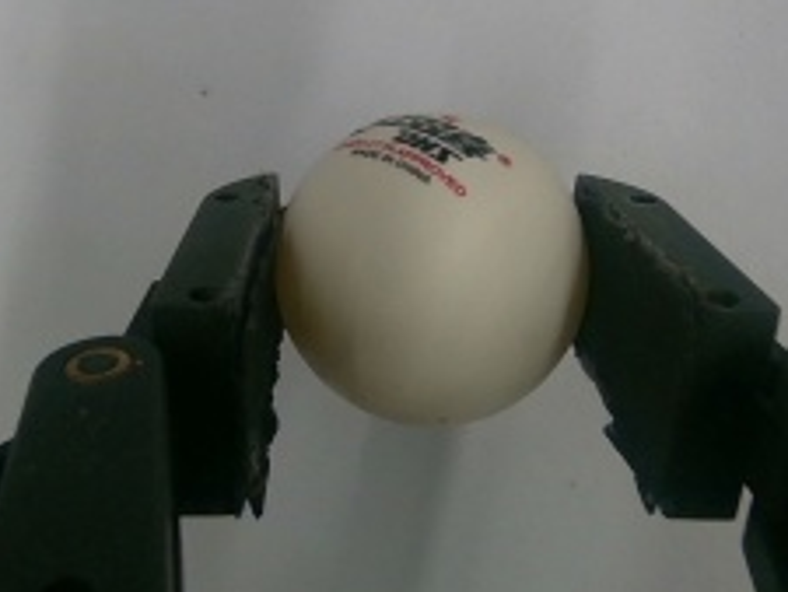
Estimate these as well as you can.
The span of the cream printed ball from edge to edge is 1.3 in.
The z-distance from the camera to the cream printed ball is 2.8 in.
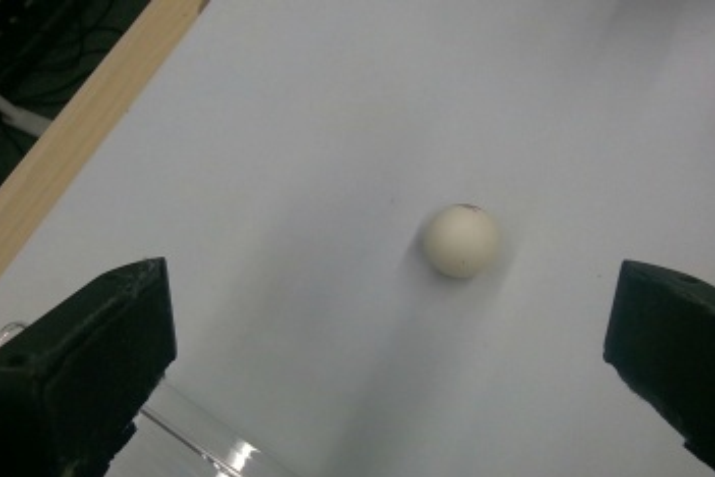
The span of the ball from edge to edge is 1.6 in.
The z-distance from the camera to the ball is 9.0 in.
